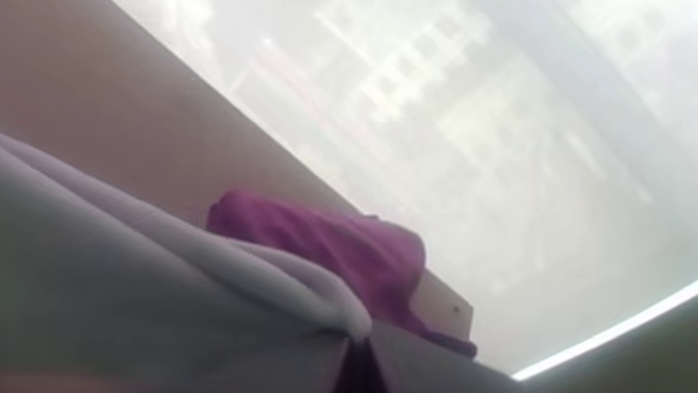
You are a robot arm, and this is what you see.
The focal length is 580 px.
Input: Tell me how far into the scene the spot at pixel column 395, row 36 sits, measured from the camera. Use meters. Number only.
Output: 0.63
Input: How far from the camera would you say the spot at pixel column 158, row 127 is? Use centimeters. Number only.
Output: 41
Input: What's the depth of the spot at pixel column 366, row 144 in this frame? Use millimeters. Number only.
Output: 714
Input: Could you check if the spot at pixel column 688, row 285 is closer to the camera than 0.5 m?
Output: no
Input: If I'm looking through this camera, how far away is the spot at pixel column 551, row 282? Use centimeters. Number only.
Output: 75
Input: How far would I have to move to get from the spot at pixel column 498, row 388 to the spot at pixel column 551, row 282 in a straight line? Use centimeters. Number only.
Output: 74
